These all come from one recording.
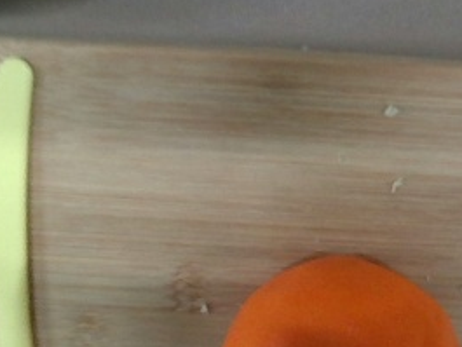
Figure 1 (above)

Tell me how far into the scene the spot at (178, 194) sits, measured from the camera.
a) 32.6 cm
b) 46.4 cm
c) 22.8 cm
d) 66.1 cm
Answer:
c) 22.8 cm
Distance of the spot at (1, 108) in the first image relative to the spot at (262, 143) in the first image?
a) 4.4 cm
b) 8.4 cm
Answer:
b) 8.4 cm
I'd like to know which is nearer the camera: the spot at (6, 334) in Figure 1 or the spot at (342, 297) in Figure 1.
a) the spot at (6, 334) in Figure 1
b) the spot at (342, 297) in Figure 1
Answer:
b) the spot at (342, 297) in Figure 1
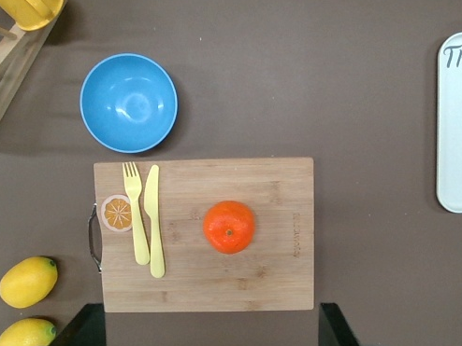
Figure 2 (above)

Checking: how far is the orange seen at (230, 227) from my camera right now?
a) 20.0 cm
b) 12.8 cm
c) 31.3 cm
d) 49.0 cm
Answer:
d) 49.0 cm
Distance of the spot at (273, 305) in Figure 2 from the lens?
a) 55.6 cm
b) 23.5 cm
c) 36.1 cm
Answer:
a) 55.6 cm
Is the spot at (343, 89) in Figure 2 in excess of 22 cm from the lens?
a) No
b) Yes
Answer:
b) Yes
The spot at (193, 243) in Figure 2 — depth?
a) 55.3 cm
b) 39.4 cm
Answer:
a) 55.3 cm
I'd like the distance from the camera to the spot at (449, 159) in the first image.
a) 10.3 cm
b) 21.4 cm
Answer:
b) 21.4 cm
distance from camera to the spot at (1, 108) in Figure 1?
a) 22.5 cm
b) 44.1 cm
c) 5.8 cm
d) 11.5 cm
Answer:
a) 22.5 cm
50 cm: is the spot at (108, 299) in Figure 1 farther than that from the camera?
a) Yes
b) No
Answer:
b) No
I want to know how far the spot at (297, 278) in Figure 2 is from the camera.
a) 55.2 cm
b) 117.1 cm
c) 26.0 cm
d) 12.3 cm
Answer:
a) 55.2 cm
